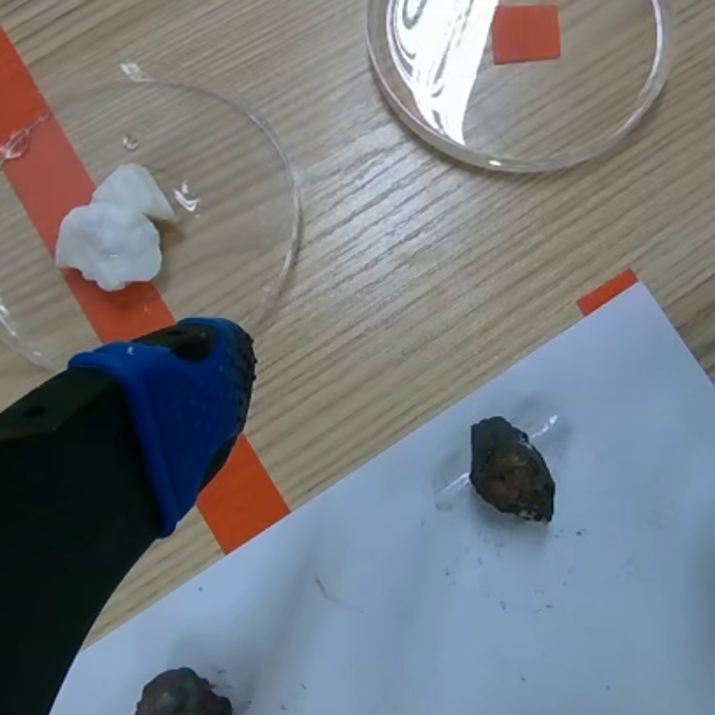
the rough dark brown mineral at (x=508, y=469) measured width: 2.0 cm
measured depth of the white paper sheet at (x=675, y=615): 18.0 cm
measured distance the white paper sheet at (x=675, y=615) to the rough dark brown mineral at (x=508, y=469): 6.0 cm
